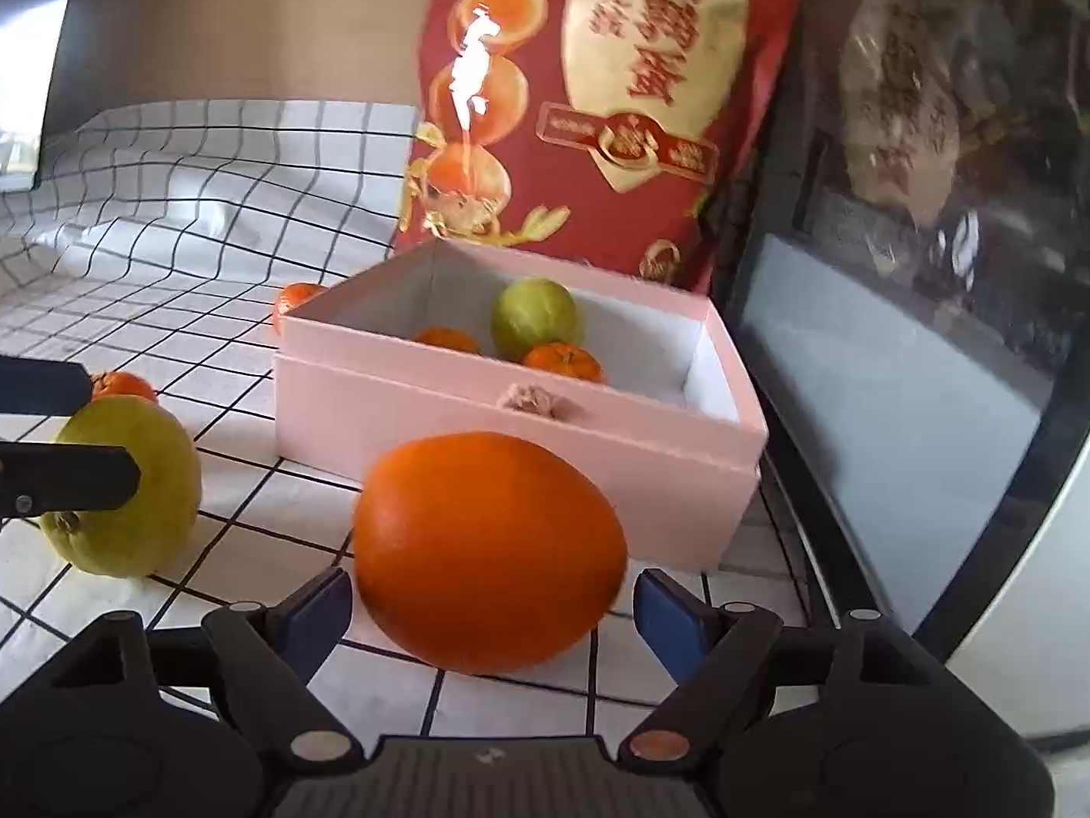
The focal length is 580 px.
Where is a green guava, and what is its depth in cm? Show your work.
Pixel: (533, 313)
Opposite edges: (491, 328), (575, 305)
Size in pixels = √((575 - 491)² + (328 - 305)²) = 87 px
Real size ≈ 5.2 cm
Distance from the camera = focal length × real size / size in pixels = 580 × 5.2 / 87 = 34.7 cm
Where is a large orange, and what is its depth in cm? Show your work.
Pixel: (490, 553)
Opposite edges: (356, 563), (624, 540)
Size in pixels = √((624 - 356)² + (563 - 540)²) = 269 px
Real size ≈ 6.8 cm
Distance from the camera = focal length × real size / size in pixels = 580 × 6.8 / 269 = 14.7 cm
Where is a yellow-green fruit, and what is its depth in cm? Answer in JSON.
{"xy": [131, 539], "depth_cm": 15.1}
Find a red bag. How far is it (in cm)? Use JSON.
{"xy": [597, 69], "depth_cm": 31.1}
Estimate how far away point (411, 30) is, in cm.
41.0
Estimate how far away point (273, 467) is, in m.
0.241
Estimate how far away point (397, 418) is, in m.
0.222
